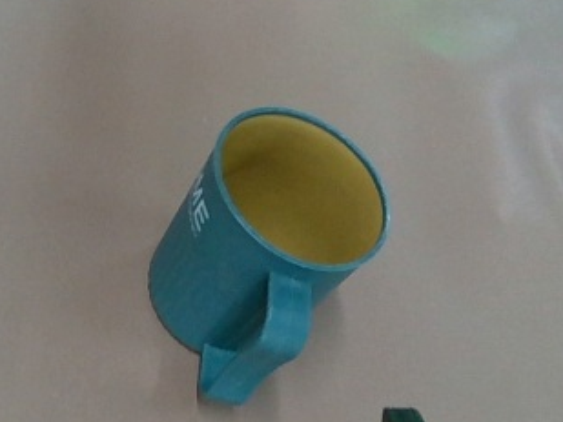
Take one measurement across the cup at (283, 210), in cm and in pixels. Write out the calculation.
Actual size ≈ 11.9 cm
Opposite edges: (182, 343), (342, 135)
Apparent size = sqrt((342 - 182)^2 + (343 - 135)^2) = 262 px
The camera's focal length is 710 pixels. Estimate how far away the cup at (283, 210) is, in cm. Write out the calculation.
Distance from the camera = focal length * actual size / apparent size = 710 * 11.9 / 262 = 32.2 cm
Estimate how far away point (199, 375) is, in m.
0.311
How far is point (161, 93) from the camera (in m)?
0.430
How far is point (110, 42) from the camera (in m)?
0.440
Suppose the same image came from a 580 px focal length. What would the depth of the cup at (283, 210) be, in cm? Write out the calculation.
Distance from the camera = focal length * actual size / apparent size = 580 * 11.9 / 262 = 26.3 cm
